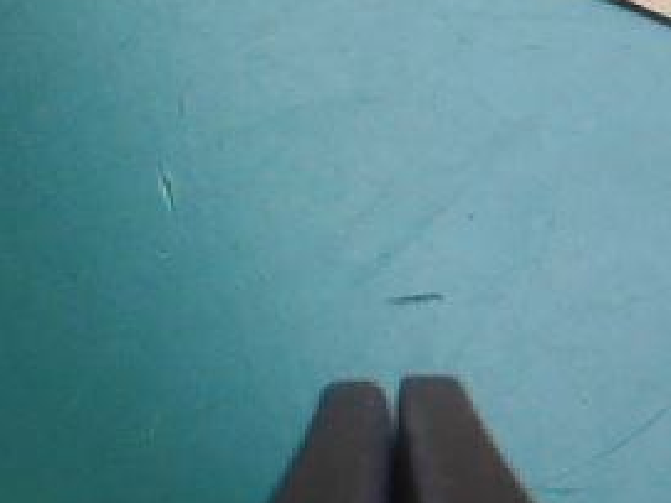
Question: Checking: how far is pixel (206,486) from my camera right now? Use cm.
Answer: 21.7 centimetres.

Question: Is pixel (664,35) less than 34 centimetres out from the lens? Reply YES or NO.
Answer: YES.

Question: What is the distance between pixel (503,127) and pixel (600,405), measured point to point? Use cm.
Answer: 5.4 centimetres.

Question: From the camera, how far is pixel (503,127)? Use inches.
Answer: 9.0 inches.

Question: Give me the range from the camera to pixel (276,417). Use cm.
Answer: 21.9 centimetres.

